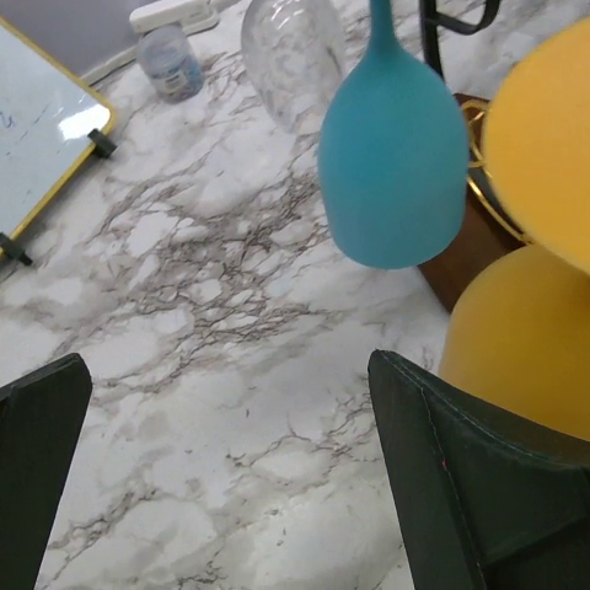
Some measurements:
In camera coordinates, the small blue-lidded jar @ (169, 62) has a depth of 0.50 m.
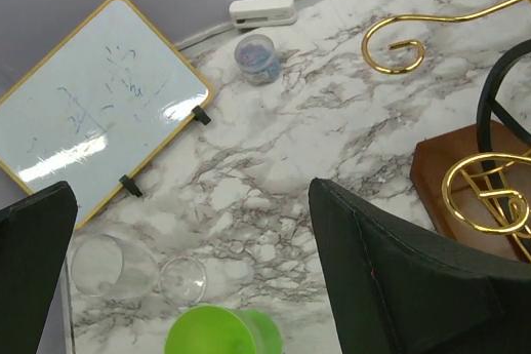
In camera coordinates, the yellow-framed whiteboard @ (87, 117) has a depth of 0.58 m.
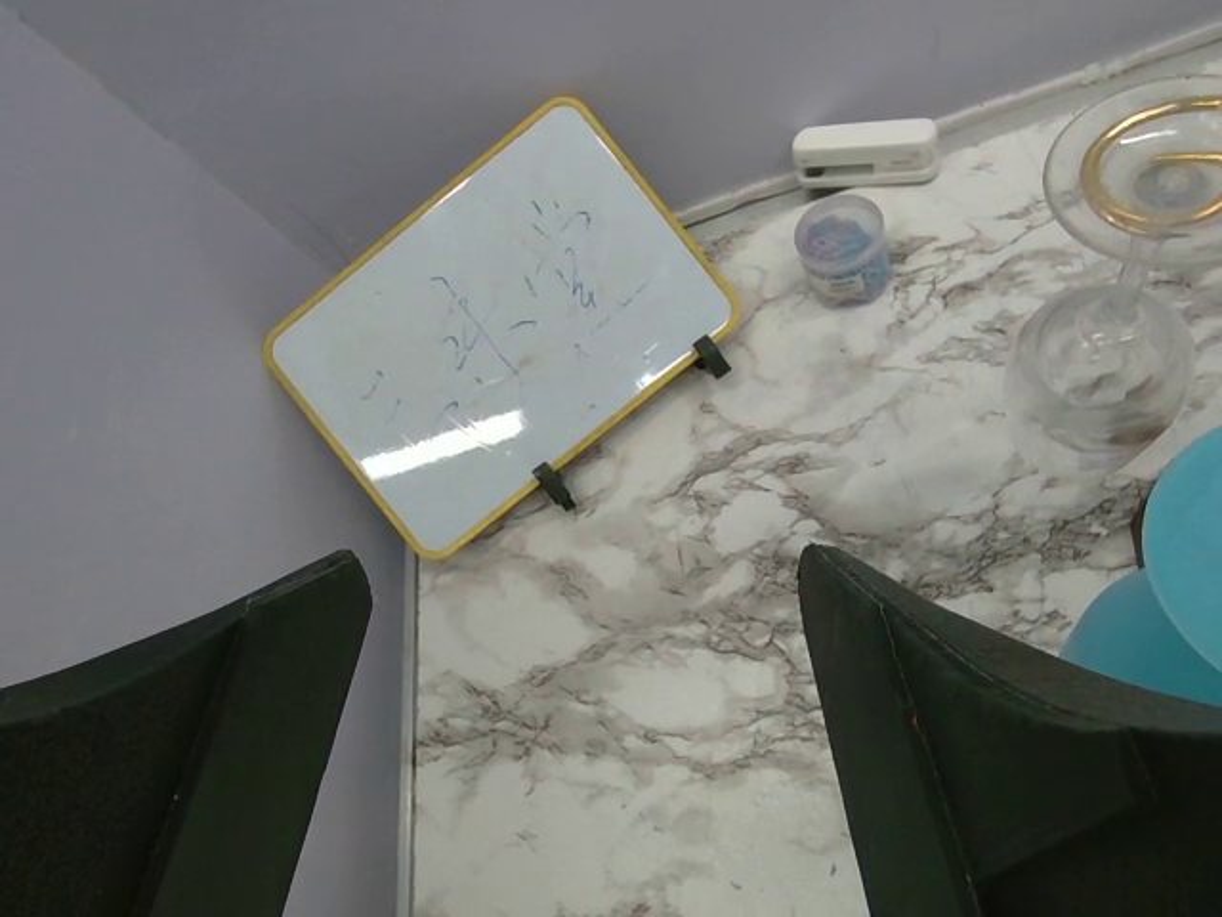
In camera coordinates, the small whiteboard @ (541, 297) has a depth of 0.54 m.
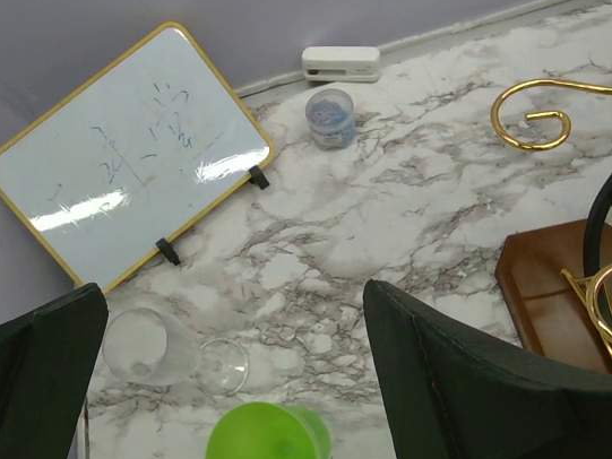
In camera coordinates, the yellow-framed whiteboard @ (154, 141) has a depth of 0.54 m.
